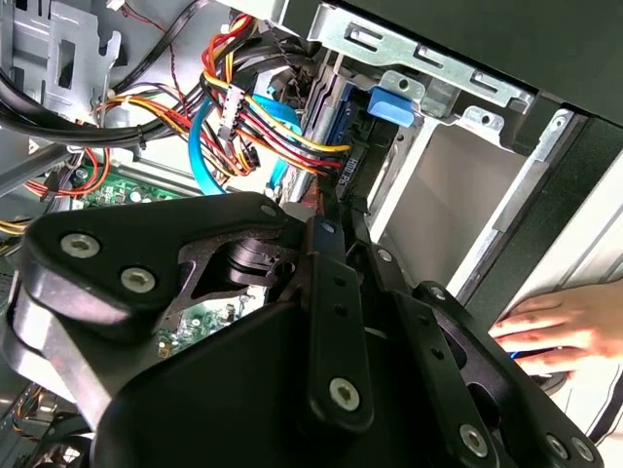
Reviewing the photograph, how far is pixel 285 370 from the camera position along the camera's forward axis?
0.07 m

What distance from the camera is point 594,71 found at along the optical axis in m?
0.13

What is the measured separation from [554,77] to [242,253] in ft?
0.40

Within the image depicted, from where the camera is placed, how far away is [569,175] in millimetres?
148

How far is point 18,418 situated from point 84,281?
1.279 ft

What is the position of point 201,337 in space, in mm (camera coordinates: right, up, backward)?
(-110, -107, -387)

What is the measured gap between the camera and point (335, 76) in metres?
0.19

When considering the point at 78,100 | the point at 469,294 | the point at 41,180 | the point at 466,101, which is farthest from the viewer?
the point at 41,180

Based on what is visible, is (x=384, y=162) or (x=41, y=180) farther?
(x=41, y=180)

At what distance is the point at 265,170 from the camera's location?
31.4 centimetres

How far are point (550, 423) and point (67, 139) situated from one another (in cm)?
25.1

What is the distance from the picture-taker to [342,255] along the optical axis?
109mm

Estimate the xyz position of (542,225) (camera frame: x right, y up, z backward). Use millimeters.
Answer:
(96, 3, -157)

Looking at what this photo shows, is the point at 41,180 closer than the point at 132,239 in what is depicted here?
No

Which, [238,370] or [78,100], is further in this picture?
[78,100]

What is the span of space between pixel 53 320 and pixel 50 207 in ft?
0.95

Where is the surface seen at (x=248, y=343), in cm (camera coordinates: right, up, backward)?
(-1.2, -2.2, -7.5)

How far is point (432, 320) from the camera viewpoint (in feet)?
0.32

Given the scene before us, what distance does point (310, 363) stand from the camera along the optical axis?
6.8 centimetres

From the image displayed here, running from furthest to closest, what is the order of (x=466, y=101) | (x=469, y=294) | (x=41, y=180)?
(x=41, y=180) > (x=469, y=294) > (x=466, y=101)

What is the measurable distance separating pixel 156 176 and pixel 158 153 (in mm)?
19

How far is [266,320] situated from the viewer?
0.08 m

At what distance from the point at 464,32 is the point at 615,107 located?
0.06 metres
